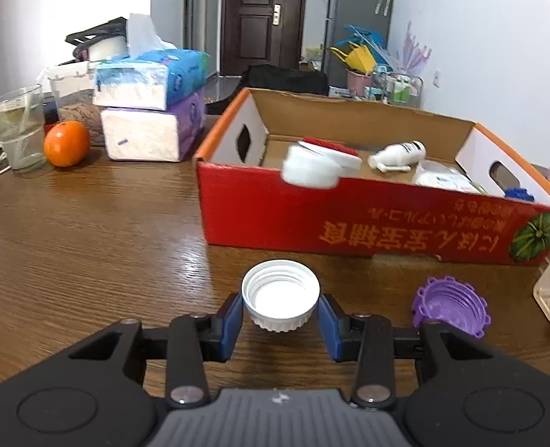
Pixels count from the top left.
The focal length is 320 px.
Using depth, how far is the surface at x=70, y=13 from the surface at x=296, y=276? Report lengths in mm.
3083mm
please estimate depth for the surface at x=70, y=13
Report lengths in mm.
1878mm
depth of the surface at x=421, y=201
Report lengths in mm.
201mm
